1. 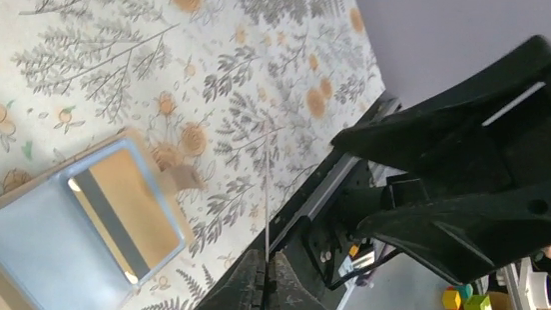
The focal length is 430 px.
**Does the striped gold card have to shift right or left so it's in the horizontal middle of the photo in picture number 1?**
Right

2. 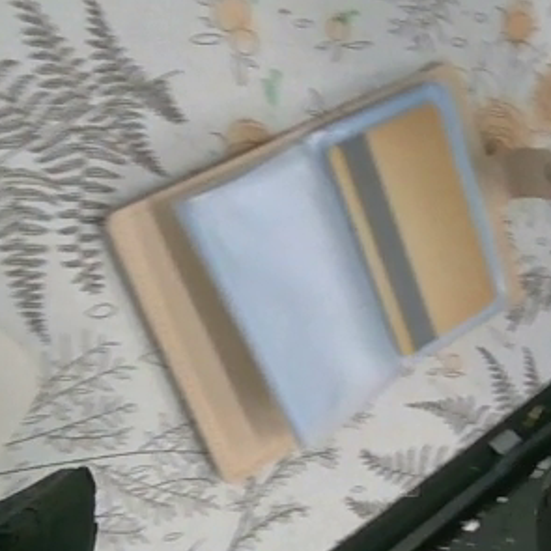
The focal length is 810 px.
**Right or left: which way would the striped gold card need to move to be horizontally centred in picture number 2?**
Left

